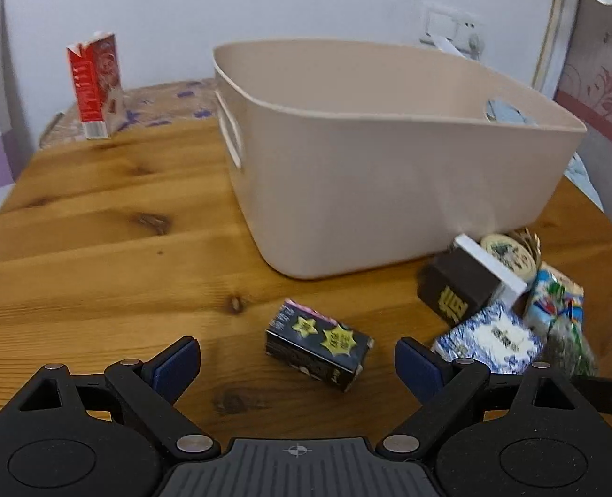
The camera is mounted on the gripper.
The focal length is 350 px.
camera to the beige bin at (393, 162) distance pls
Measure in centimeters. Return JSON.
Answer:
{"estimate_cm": 16.2}
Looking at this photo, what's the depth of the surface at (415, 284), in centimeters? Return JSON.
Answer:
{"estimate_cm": 23.4}
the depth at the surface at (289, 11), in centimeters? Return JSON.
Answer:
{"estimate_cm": 51.0}
